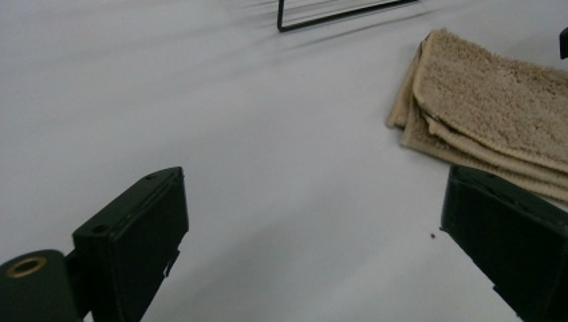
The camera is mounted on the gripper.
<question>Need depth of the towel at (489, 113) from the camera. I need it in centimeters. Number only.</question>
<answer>20.1</answer>
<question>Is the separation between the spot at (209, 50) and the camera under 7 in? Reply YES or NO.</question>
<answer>NO</answer>
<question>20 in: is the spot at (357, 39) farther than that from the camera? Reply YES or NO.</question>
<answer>NO</answer>
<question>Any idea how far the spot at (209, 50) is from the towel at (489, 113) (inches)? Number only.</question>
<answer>8.4</answer>
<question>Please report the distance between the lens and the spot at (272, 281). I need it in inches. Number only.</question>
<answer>5.3</answer>
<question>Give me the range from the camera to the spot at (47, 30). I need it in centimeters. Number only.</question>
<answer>22.3</answer>
